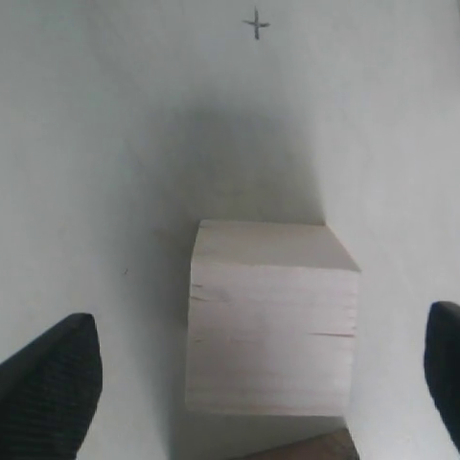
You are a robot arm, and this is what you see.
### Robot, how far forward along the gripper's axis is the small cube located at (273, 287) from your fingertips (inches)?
~0.7 in

